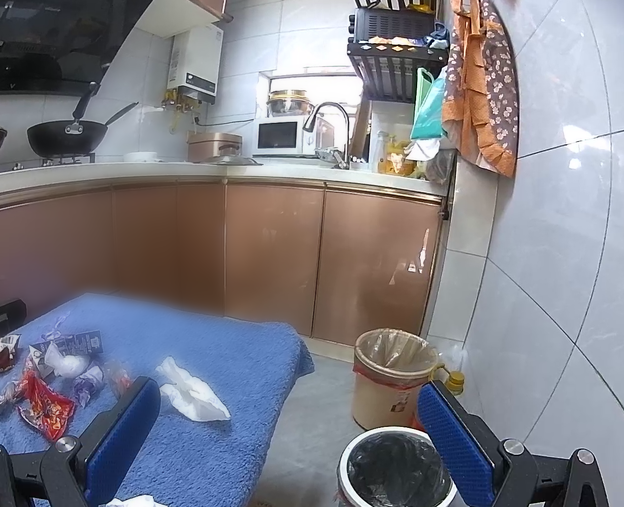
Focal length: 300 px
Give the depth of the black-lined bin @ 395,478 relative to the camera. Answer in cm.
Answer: 54.5
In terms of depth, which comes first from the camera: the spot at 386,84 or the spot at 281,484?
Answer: spot at 281,484
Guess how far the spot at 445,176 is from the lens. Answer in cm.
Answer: 88.8
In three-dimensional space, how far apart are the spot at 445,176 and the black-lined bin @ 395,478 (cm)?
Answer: 87.1
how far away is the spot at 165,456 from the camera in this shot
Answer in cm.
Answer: 24.3
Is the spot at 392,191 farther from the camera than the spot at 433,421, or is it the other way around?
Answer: spot at 392,191
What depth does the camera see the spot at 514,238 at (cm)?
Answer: 62.5
